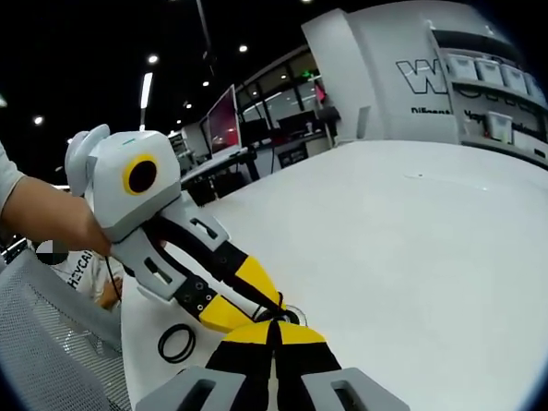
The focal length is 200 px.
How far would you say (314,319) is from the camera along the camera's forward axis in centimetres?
13.5

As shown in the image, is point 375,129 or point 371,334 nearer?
point 371,334

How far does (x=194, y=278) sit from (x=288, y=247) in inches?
5.66

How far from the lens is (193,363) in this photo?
0.11 m

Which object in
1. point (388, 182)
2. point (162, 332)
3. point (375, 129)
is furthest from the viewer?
point (375, 129)

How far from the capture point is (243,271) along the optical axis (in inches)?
5.28

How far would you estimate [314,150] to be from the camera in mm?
2370

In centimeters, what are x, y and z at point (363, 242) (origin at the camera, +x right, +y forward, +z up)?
(10.3, 20.6, -4.1)

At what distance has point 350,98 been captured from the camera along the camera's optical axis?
2.00 m

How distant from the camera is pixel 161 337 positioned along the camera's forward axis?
0.14 metres

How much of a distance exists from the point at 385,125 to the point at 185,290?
2.35 meters

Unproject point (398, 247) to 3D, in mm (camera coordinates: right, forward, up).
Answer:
(136, 179, -43)

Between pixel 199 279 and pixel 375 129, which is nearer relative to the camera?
pixel 199 279

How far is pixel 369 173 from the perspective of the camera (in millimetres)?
429

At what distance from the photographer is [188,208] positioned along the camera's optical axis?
0.515ft

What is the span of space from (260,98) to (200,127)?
1.93m

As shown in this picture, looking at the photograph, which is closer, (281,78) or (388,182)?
(388,182)

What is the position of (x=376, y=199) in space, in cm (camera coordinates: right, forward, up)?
(17.1, 29.4, 1.2)

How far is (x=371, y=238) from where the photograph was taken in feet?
0.68

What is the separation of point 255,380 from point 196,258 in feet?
0.39

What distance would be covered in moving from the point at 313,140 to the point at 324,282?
238.5 cm

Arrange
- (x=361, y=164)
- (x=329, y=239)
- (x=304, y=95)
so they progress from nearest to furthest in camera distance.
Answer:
1. (x=329, y=239)
2. (x=361, y=164)
3. (x=304, y=95)

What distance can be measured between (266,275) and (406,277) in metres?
0.13
